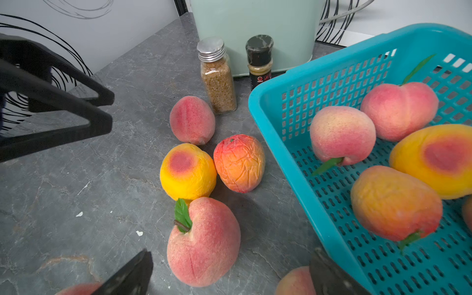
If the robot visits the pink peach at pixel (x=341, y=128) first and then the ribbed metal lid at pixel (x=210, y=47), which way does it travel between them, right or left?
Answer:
left
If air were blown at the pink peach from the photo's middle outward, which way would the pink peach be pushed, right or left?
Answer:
right
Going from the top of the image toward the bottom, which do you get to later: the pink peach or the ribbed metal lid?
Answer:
the pink peach
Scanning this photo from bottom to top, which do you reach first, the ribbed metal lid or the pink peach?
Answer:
the pink peach
